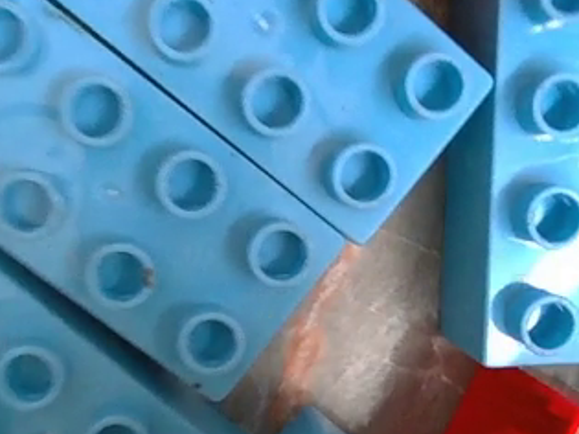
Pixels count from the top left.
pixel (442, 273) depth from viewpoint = 5.1 inches
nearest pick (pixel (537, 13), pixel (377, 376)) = pixel (537, 13)
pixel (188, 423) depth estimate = 4.1 inches
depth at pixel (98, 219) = 4.0 inches
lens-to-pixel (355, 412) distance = 5.2 inches
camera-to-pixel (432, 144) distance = 4.3 inches
